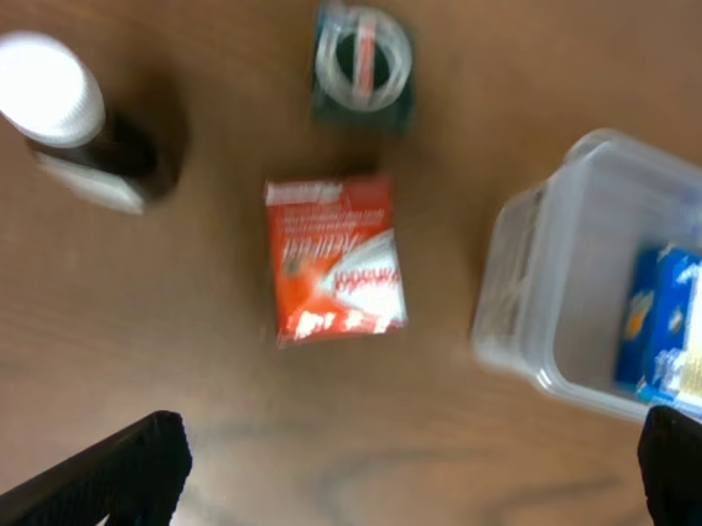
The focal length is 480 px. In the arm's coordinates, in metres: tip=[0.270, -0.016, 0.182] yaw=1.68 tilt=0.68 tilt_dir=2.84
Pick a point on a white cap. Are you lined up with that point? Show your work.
White cap: at (38, 82)
Where the gripper would land if lowered vertically: (297, 370)
Error right in the image ≈ -0.102 m
Error up in the image ≈ 0.102 m
Image right, in the arm's axes = (cos(yaw), sin(yaw)) = (cos(1.68), sin(1.68)) = (-0.109, 0.994)
Image up, in the arm's axes = (-sin(yaw), cos(yaw)) = (-0.994, -0.109)
Move = error right · image right + error up · image up = -0.102 · (-0.109, 0.994) + 0.102 · (-0.994, -0.109) = (-0.090, -0.113) m
Target = tip + move = (0.270, -0.016) + (-0.090, -0.113) = (0.180, -0.129) m
Length of the move = √((-0.090)² + (-0.113)²) = 0.144 m
Lined up (within 0.02 m)? 0.144 ≥ 0.02, so no
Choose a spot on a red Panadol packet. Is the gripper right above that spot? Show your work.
Red Panadol packet: at (334, 263)
Where the gripper would land if lowered vertically: (297, 370)
Error right in the image ≈ 0.013 m
Error up in the image ≈ 0.058 m
Image right, in the arm's axes = (cos(yaw), sin(yaw)) = (cos(1.68), sin(1.68)) = (-0.109, 0.994)
Image up, in the arm's axes = (-sin(yaw), cos(yaw)) = (-0.994, -0.109)
Move = error right · image right + error up · image up = 0.013 · (-0.109, 0.994) + 0.058 · (-0.994, -0.109) = (-0.059, 0.007) m
Target = tip + move = (0.270, -0.016) + (-0.059, 0.007) = (0.211, -0.009) m
Length of the move = √((-0.059)² + 0.007²) = 0.059 m
Lined up (within 0.02 m)? 0.059 ≥ 0.02, so no
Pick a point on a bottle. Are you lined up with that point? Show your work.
Bottle: at (87, 145)
Where the gripper would land if lowered vertically: (297, 370)
Error right in the image ≈ -0.093 m
Error up in the image ≈ 0.091 m
Image right, in the arm's axes = (cos(yaw), sin(yaw)) = (cos(1.68), sin(1.68)) = (-0.109, 0.994)
Image up, in the arm's axes = (-sin(yaw), cos(yaw)) = (-0.994, -0.109)
Move = error right · image right + error up · image up = -0.093 · (-0.109, 0.994) + 0.091 · (-0.994, -0.109) = (-0.080, -0.102) m
Target = tip + move = (0.270, -0.016) + (-0.080, -0.102) = (0.190, -0.118) m
Length of the move = √((-0.080)² + (-0.102)²) = 0.130 m
Lined up (within 0.02 m)? 0.130 ≥ 0.02, so no
